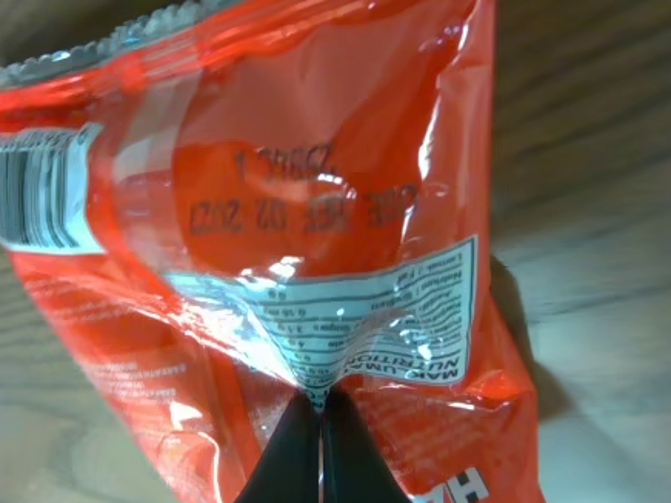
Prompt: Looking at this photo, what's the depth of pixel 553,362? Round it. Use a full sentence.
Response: Pixel 553,362 appears at a camera distance of 0.10 m.

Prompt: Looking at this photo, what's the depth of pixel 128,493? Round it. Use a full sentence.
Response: Pixel 128,493 appears at a camera distance of 0.20 m.

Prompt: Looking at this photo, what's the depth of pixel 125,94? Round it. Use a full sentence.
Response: Pixel 125,94 appears at a camera distance of 0.09 m.

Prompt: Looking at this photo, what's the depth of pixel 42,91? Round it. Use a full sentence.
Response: Pixel 42,91 appears at a camera distance of 0.10 m.

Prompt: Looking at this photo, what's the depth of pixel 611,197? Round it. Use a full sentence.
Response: Pixel 611,197 appears at a camera distance of 0.08 m.

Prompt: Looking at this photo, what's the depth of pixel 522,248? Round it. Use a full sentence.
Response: Pixel 522,248 appears at a camera distance of 0.09 m.

